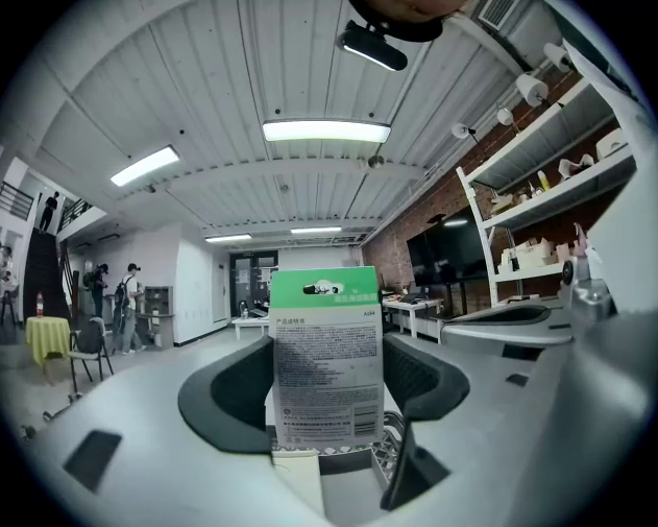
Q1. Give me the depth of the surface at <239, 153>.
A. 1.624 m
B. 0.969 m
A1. A

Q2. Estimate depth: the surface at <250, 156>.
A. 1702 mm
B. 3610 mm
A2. A

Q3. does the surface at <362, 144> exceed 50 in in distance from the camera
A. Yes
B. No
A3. A

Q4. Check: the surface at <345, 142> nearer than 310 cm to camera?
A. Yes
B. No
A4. A

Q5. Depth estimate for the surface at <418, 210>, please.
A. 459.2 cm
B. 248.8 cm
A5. B

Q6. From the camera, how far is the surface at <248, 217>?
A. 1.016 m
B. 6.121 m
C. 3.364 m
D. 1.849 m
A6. C

